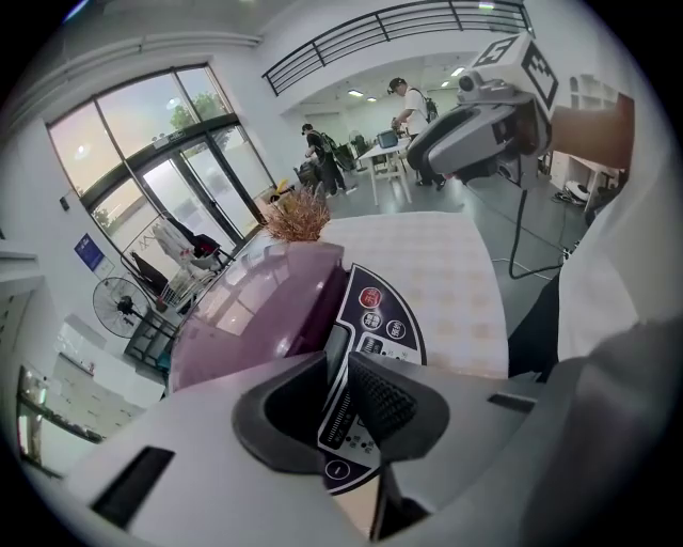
Depth to the surface at (397,188), please. (in metres) Round it.
Answer: 2.6 m
Is the surface at (470,212) nearer than 0.8 m to the camera or not?
Answer: no
Depth to the surface at (267,139), please. (in metres) Round it.
Answer: 3.1 m
What's the distance from my viewpoint to the surface at (278,191) in metres? Round it.
Answer: 3.4 m
How far apart are the surface at (204,205) and the surface at (397,188) in real space, point to point in metres? Round it.
Answer: 3.6 m
If I'm looking through this camera, how far away is the surface at (204,205) in metres? Round it.
Answer: 2.4 m
